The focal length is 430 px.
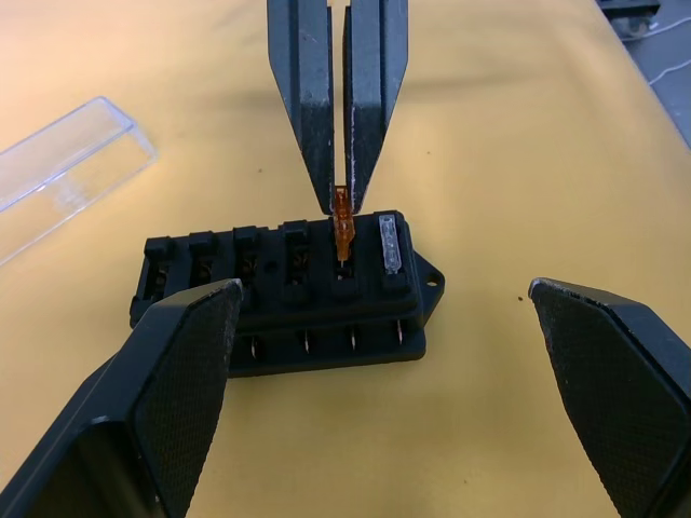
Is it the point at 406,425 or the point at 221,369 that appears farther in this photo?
the point at 406,425

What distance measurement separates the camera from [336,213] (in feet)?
0.37

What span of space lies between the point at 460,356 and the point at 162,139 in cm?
17.8

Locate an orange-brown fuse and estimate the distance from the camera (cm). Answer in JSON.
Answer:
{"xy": [341, 221], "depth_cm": 11.4}

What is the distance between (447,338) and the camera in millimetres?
141

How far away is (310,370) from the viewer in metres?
0.14

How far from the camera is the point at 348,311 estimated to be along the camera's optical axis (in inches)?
4.75

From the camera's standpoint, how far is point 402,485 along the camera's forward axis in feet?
0.39

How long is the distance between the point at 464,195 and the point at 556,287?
0.09 meters

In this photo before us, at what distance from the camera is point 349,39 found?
10.2 centimetres

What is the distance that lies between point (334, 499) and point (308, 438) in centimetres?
1.9

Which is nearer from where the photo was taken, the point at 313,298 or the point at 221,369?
the point at 221,369

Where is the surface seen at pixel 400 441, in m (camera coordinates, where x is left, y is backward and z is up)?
(-0.018, -0.125, -0.057)

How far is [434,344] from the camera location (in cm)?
14.0

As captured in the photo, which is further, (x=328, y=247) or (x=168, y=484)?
(x=328, y=247)

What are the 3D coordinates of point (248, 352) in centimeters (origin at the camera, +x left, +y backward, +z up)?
(2.8, -13.1, -3.1)

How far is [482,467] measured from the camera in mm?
115

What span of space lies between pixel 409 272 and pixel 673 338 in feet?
0.22

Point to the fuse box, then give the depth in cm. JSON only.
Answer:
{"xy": [283, 287], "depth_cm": 12.4}

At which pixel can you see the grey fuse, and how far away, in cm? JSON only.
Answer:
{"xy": [390, 242], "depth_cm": 12.7}
